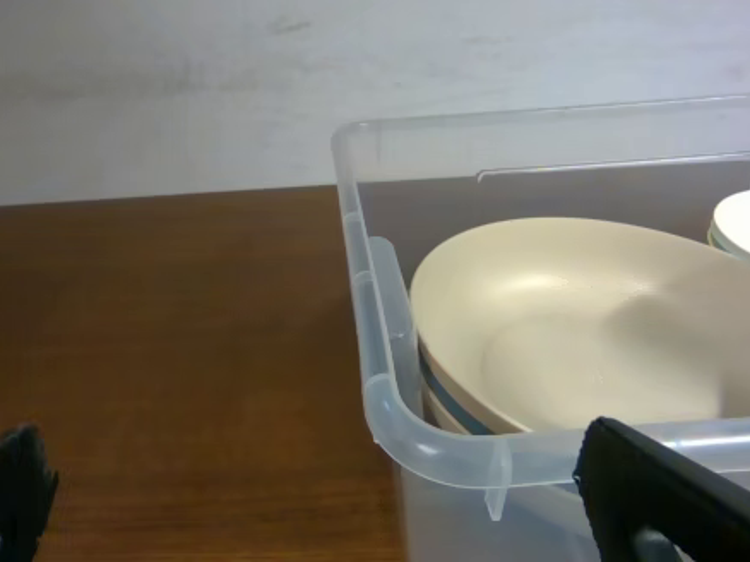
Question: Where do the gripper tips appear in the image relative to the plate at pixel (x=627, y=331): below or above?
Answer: below

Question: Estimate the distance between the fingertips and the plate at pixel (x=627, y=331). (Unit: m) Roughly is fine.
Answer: 0.30

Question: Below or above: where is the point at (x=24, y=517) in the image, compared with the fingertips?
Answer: below

